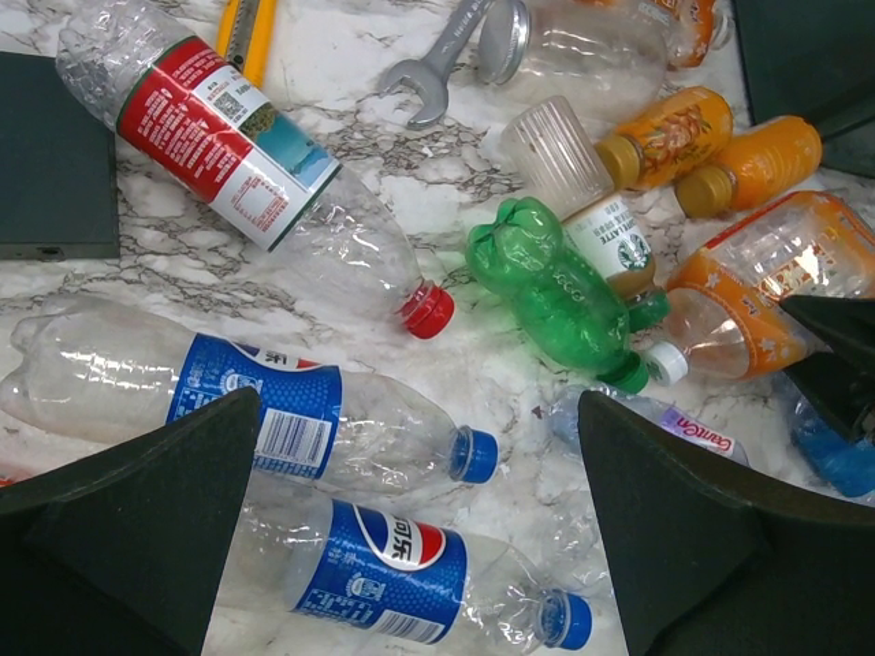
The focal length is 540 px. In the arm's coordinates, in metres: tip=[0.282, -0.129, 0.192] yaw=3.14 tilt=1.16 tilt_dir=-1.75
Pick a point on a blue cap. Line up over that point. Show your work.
Blue cap: pixel (475, 447)
Going straight down, the gripper lands at: (333, 431)
Offset right in the image ≈ 0.082 m
Offset up in the image ≈ -0.006 m
Image right, in the arm's axes = (cos(yaw), sin(yaw)) = (cos(3.14), sin(3.14)) = (-1.000, 0.002)
Image up, in the arm's axes = (-sin(yaw), cos(yaw)) = (-0.002, -1.000)
Move = offset right × image right + offset up × image up = 0.082 × (-1.000, 0.002) + (-0.006) × (-0.002, -1.000) = (-0.082, 0.006) m
New position = tip + move = (0.282, -0.129) + (-0.082, 0.006) = (0.200, -0.123) m
Length of the move = √((-0.082)² + 0.006²) = 0.082 m
Lined up to begin with (within 0.02 m)? 0.082 ≥ 0.02, so no
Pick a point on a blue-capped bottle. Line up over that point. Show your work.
Blue-capped bottle: pixel (111, 369)
Going straight down, the gripper lands at: (333, 431)
Offset right in the image ≈ -0.095 m
Offset up in the image ≈ 0.023 m
Image right, in the arm's axes = (cos(yaw), sin(yaw)) = (cos(3.14), sin(3.14)) = (-1.000, 0.002)
Image up, in the arm's axes = (-sin(yaw), cos(yaw)) = (-0.002, -1.000)
Move = offset right × image right + offset up × image up = -0.095 × (-1.000, 0.002) + 0.023 × (-0.002, -1.000) = (0.095, -0.023) m
New position = tip + move = (0.282, -0.129) + (0.095, -0.023) = (0.377, -0.152) m
Length of the move = √(0.095² + (-0.023)²) = 0.098 m
Lined up to begin with (within 0.02 m)? 0.098 ≥ 0.02, so no
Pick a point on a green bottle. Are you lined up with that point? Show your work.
Green bottle: pixel (569, 310)
Going straight down, the gripper lands at: (333, 431)
Offset right in the image ≈ 0.144 m
Offset up in the image ≈ 0.078 m
Image right, in the arm's axes = (cos(yaw), sin(yaw)) = (cos(3.14), sin(3.14)) = (-1.000, 0.002)
Image up, in the arm's axes = (-sin(yaw), cos(yaw)) = (-0.002, -1.000)
Move = offset right × image right + offset up × image up = 0.144 × (-1.000, 0.002) + 0.078 × (-0.002, -1.000) = (-0.144, -0.078) m
New position = tip + move = (0.282, -0.129) + (-0.144, -0.078) = (0.138, -0.207) m
Length of the move = √((-0.144)² + (-0.078)²) = 0.164 m
Lined up (within 0.02 m)? 0.164 ≥ 0.02, so no
